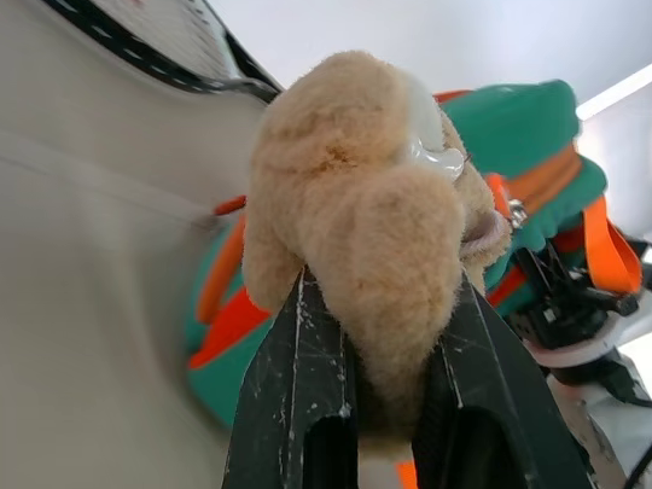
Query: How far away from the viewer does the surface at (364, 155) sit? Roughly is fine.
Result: 3 inches
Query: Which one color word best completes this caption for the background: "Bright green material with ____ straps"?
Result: Orange
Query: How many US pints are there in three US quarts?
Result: Six pints
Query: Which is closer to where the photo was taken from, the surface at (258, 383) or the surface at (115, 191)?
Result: The surface at (258, 383)
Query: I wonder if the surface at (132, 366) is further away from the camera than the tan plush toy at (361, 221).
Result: Yes
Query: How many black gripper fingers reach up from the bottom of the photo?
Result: Two
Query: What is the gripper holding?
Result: A fuzzy tan plush toy
